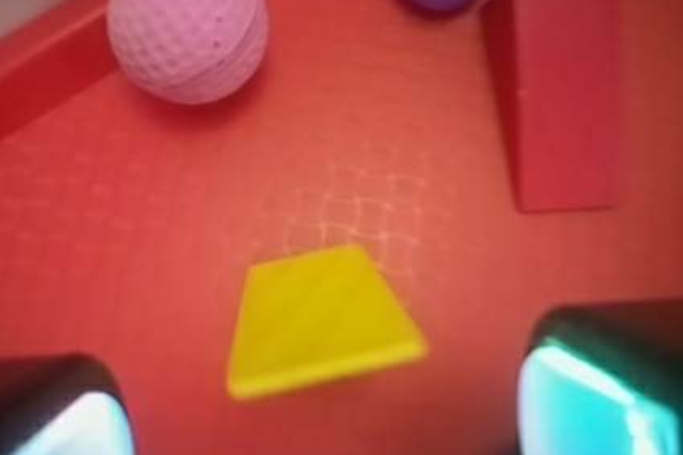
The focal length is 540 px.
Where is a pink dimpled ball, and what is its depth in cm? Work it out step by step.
Location: (188, 23)
Endpoints: (107, 24), (268, 24)
Size in the image = 268 − 107 = 161 px
Actual size ≈ 3.7 cm
Distance = focal length × actual size ÷ size in the image = 540 × 3.7 ÷ 161 = 12.4 cm
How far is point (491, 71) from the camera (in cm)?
15.3
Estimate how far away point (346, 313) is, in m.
0.098
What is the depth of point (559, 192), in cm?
14.1
